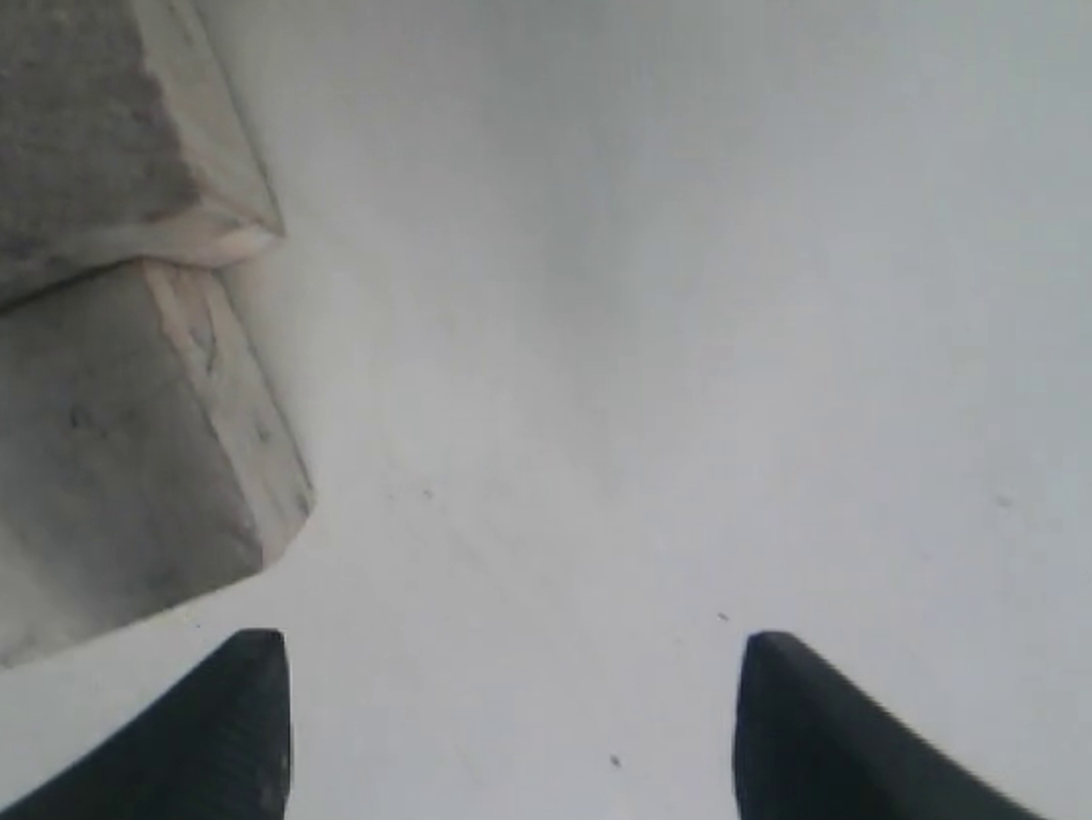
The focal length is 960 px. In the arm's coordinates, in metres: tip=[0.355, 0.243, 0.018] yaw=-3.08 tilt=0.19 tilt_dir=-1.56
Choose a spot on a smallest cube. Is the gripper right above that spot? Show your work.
Smallest cube: pixel (85, 461)
Where the gripper would land: (502, 594)
Offset right in the picture ≈ -0.046 m
Offset up in the picture ≈ 0.030 m
Picture right, in the arm's axes = (cos(yaw), sin(yaw)) = (cos(-3.08), sin(-3.08)) = (-0.998, -0.062)
Picture up, in the arm's axes = (-sin(yaw), cos(yaw)) = (0.062, -0.998)
Move = offset right * picture right + offset up * picture up = -0.046 * (-0.998, -0.062) + 0.030 * (0.062, -0.998) = (0.048, -0.027) m
Goal = tip + move = (0.355, 0.243) + (0.048, -0.027) = (0.403, 0.216) m
Distance to move = sqrt(0.048^2 + (-0.027)^2) = 0.055 m
Lined up (within 0.02 m)? 0.055 >= 0.02, so no
